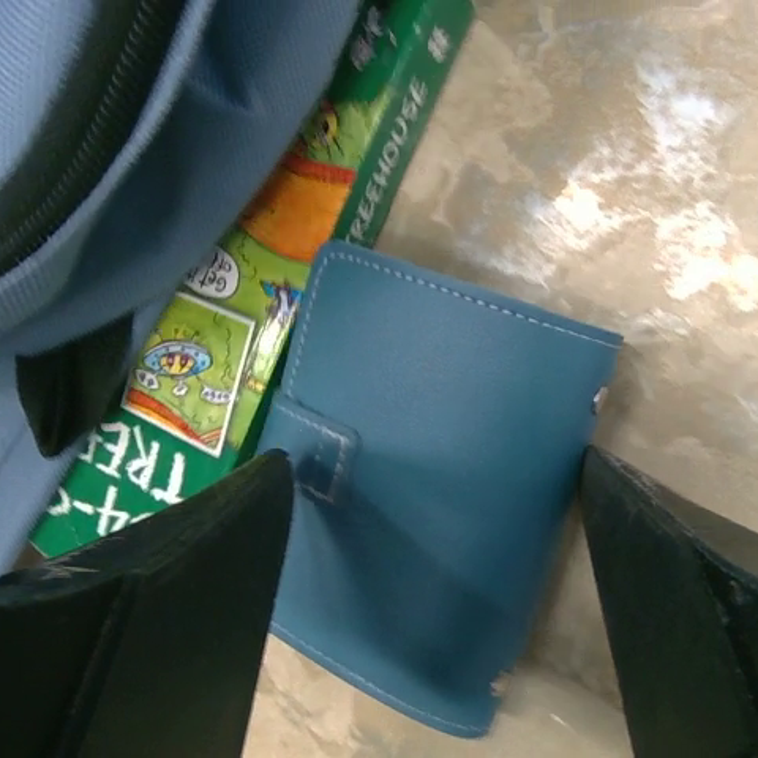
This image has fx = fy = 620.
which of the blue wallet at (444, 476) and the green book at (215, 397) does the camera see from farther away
The farther one is the green book.
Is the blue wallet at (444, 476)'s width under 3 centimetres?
No.
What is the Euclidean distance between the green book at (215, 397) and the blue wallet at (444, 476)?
~70 millimetres
